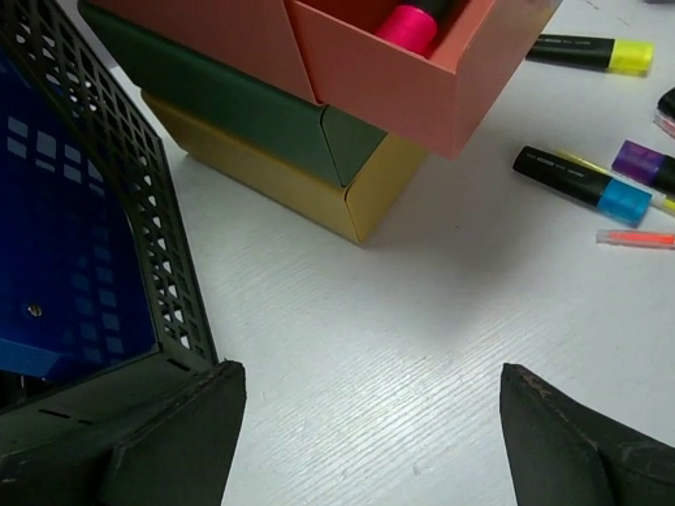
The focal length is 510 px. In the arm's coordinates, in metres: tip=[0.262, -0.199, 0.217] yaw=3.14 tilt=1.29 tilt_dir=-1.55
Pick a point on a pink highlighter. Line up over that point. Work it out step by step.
Pink highlighter: at (411, 26)
Where the gripper would land: (408, 465)
Error right in the image: about 0.014 m
Error up in the image: about 0.197 m
Image right, in the arm's axes = (cos(yaw), sin(yaw)) = (cos(3.14), sin(3.14)) = (-1.000, 0.002)
Image up, in the arm's axes = (-sin(yaw), cos(yaw)) = (-0.002, -1.000)
Move = error right * image right + error up * image up = 0.014 * (-1.000, 0.002) + 0.197 * (-0.002, -1.000) = (-0.014, -0.197) m
Goal = tip + move = (0.262, -0.199) + (-0.014, -0.197) = (0.248, -0.396) m
Length of the move = sqrt((-0.014)^2 + (-0.197)^2) = 0.197 m
Already lined up (within 0.02 m)? 0.197 >= 0.02, so no
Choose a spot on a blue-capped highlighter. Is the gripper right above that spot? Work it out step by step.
Blue-capped highlighter: at (619, 200)
Where the gripper would land: (408, 465)
Error right in the image: about 0.163 m
Error up in the image: about 0.187 m
Image right, in the arm's axes = (cos(yaw), sin(yaw)) = (cos(3.14), sin(3.14)) = (-1.000, 0.002)
Image up, in the arm's axes = (-sin(yaw), cos(yaw)) = (-0.002, -1.000)
Move = error right * image right + error up * image up = 0.163 * (-1.000, 0.002) + 0.187 * (-0.002, -1.000) = (-0.163, -0.187) m
Goal = tip + move = (0.262, -0.199) + (-0.163, -0.187) = (0.099, -0.386) m
Length of the move = sqrt((-0.163)^2 + (-0.187)^2) = 0.248 m
Lined up (within 0.02 m)? 0.248 >= 0.02, so no
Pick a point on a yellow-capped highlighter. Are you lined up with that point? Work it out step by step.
Yellow-capped highlighter: at (589, 52)
Where the gripper would land: (408, 465)
Error right in the image: about 0.162 m
Error up in the image: about 0.339 m
Image right, in the arm's axes = (cos(yaw), sin(yaw)) = (cos(3.14), sin(3.14)) = (-1.000, 0.002)
Image up, in the arm's axes = (-sin(yaw), cos(yaw)) = (-0.002, -1.000)
Move = error right * image right + error up * image up = 0.162 * (-1.000, 0.002) + 0.339 * (-0.002, -1.000) = (-0.163, -0.339) m
Goal = tip + move = (0.262, -0.199) + (-0.163, -0.339) = (0.099, -0.538) m
Length of the move = sqrt((-0.163)^2 + (-0.339)^2) = 0.376 m
Lined up (within 0.02 m)? 0.376 >= 0.02, so no
